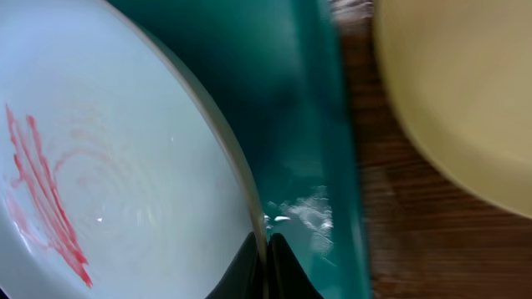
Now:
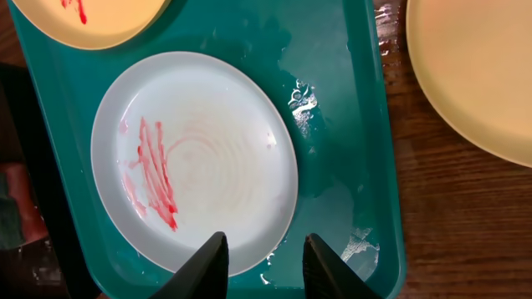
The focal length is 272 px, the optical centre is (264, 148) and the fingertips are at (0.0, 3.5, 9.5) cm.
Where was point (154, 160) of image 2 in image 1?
[39, 180]
